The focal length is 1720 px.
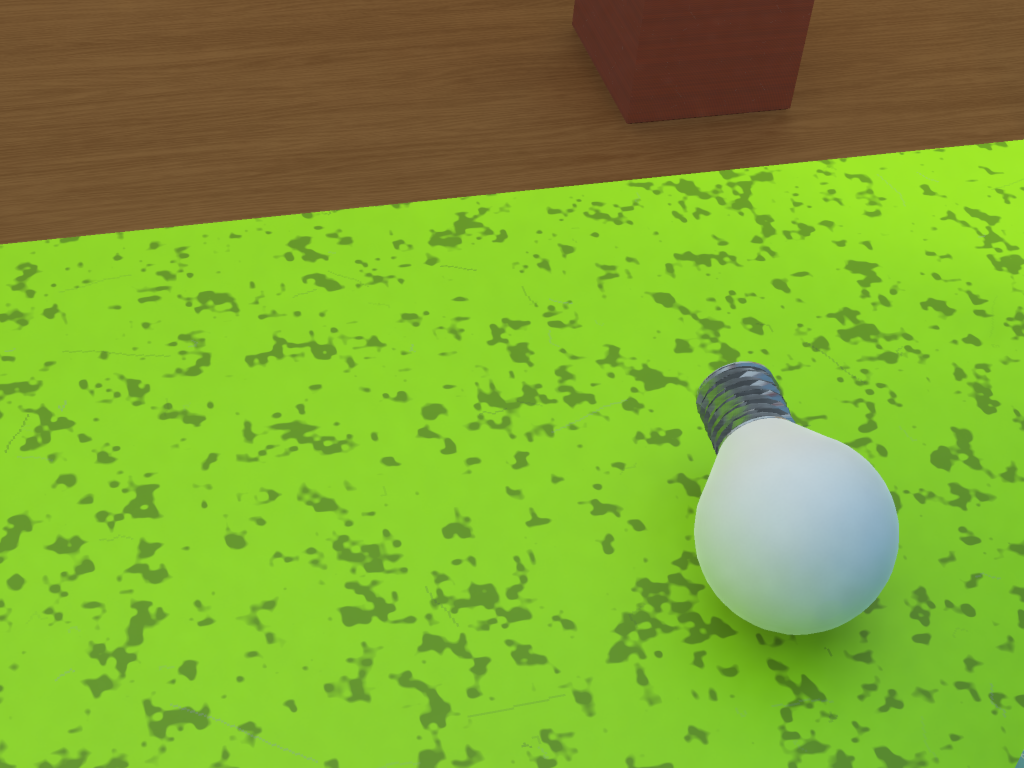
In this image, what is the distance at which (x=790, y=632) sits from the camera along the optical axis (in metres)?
0.478

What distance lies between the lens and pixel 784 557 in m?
0.459

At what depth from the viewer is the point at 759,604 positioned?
1.537 ft

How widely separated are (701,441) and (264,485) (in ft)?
0.458

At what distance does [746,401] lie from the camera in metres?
0.510

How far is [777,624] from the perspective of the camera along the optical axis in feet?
1.551

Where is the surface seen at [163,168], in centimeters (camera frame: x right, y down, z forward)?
(-40.9, -25.3, 201.9)

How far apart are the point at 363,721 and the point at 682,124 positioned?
1.779 m

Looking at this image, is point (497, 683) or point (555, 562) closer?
point (497, 683)

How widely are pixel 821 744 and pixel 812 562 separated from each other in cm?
5.2

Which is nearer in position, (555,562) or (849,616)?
(849,616)

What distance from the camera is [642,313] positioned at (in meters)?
0.596

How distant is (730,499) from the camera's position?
0.470m

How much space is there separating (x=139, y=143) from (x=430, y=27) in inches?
17.90

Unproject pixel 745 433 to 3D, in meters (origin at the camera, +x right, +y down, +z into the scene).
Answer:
(0.067, 0.014, 0.494)

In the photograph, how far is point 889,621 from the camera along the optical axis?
19.79 inches

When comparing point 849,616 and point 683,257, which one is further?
point 683,257
